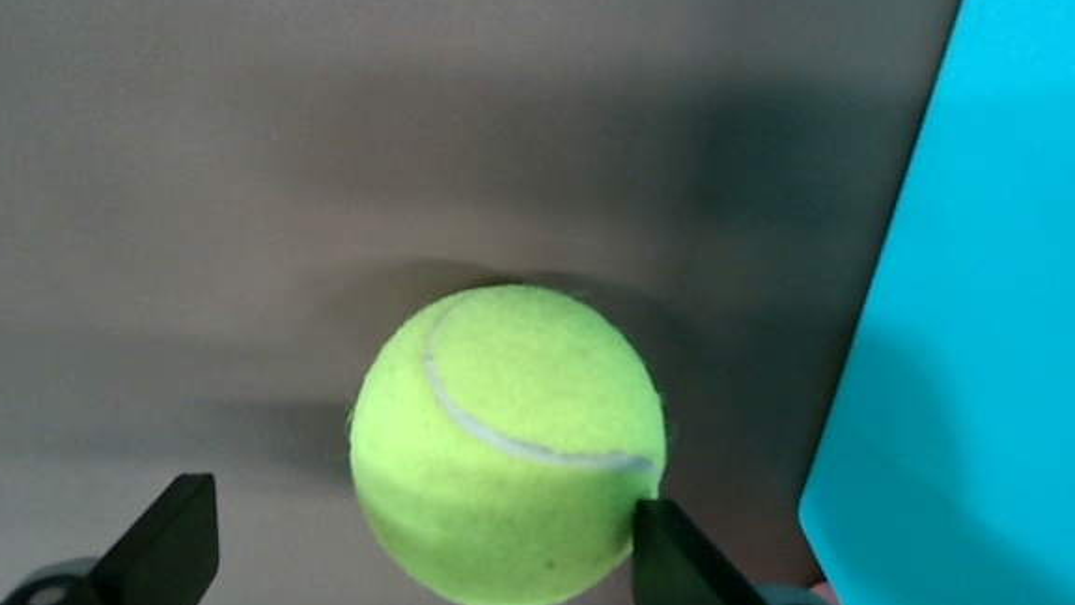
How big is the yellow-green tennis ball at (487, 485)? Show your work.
True span ~ 6.3 cm
Edge pixels: (436, 591), (576, 302)
Apparent span = sqrt((576 - 436)**2 + (591 - 302)**2) = 321 px
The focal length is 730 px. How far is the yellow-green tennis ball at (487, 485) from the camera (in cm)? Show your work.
Distance = focal length * true span / apparent span = 730 * 6.3 / 321 = 14.3 cm
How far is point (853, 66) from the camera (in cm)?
15.9
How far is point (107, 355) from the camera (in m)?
0.170
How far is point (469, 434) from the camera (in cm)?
13.2
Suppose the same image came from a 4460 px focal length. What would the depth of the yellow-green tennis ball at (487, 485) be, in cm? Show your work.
Distance = focal length * true span / apparent span = 4460 * 6.3 / 321 = 87.5 cm
